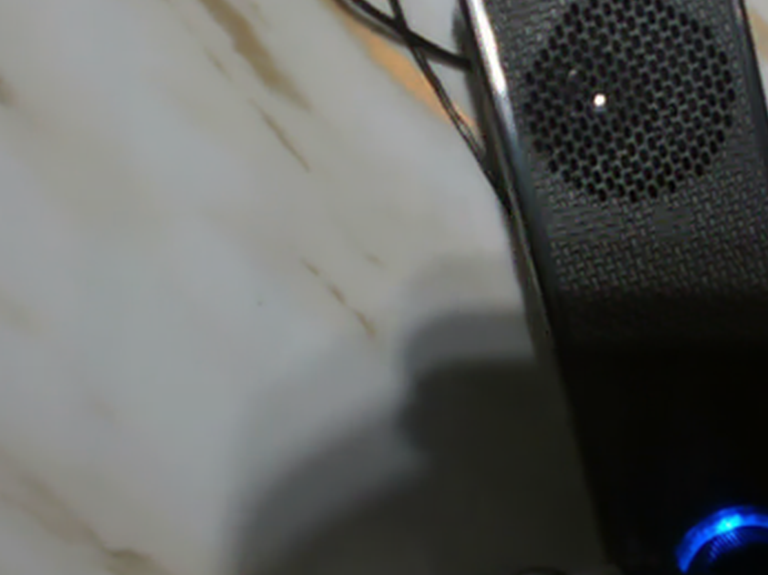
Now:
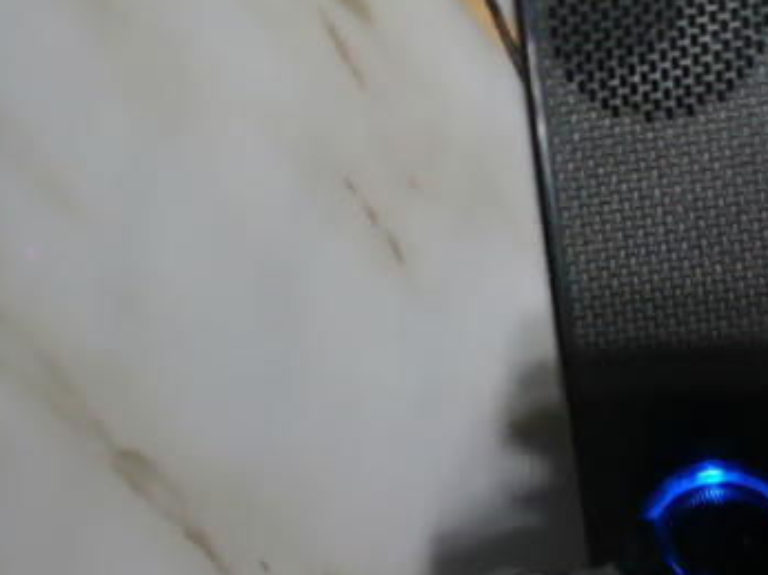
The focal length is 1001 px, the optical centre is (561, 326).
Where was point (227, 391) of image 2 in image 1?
[212, 481]
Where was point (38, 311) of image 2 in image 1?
[8, 429]
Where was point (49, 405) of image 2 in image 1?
[33, 518]
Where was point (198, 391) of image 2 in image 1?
[183, 485]
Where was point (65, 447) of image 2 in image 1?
[56, 557]
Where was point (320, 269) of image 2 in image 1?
[289, 351]
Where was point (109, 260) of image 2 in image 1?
[73, 369]
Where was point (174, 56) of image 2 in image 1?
[110, 159]
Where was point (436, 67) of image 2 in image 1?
[377, 141]
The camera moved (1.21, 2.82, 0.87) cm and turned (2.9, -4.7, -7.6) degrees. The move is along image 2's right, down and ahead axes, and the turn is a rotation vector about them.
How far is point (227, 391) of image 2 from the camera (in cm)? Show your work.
In image 1: (212, 481)
Lens distortion: small
Corrected for the turn = (212, 481) rotated by (-2.9, 4.7, 7.6) degrees = (279, 487)
Shift in y = 487 - 391 = 96 px
Pixels from centre = 487 - 326 = 161 px
Depth = (focal length · move down - pixels from centre · move ahead) / shift = (1001 · 2.82 - 161 · 0.87) / 96 = (2822.82 - 140.07) / 96 = 2682.75 / 96 = 27.9 cm
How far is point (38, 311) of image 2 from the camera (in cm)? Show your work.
In image 1: (8, 429)
Lens distortion: small
Corrected for the turn = (8, 429) rotated by (-2.9, 4.7, 7.6) degrees = (97, 409)
Shift in y = 409 - 311 = 98 px
Pixels from centre = 409 - 326 = 83 px
Depth = (focal length · move down - pixels from centre · move ahead) / shift = (1001 · 2.82 - 83 · 0.87) / 98 = (2822.82 - 72.21) / 98 = 2750.61 / 98 = 28.1 cm
